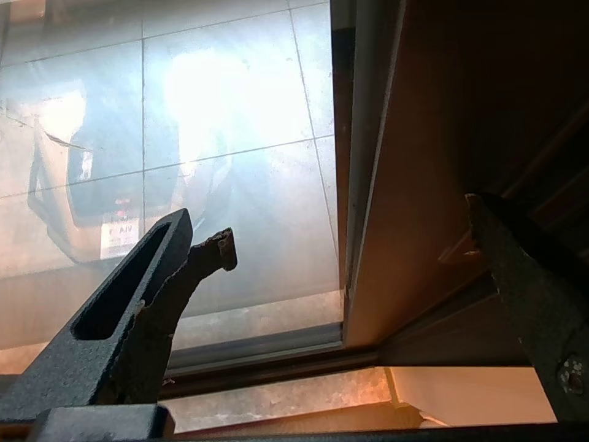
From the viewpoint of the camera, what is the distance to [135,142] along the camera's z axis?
4.981 ft

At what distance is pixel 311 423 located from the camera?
1.13m

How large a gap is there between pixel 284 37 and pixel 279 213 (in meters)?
0.75

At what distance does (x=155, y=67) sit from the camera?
5.321 feet

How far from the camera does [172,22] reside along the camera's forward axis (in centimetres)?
168.8

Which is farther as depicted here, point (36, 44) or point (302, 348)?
point (36, 44)

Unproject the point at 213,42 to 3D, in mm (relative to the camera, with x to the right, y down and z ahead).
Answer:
(-332, -731, 1633)

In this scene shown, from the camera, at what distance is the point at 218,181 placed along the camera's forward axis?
4.721 feet

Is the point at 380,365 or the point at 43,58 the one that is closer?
the point at 380,365

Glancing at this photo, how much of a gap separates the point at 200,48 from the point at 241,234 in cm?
82.9

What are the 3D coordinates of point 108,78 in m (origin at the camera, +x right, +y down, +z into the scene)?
(-0.757, -0.578, 1.624)

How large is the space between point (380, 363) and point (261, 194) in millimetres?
679

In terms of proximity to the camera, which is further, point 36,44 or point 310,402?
point 36,44

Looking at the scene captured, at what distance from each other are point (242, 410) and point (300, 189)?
0.73m

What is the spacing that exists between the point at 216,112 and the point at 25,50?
0.93m

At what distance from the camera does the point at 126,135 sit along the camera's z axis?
1532mm

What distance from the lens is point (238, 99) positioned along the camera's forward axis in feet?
5.05

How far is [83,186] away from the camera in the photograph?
1.47 meters

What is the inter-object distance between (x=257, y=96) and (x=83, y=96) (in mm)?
713

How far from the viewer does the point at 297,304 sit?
1273 millimetres

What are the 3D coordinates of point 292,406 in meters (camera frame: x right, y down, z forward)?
(-0.005, 0.547, 1.160)
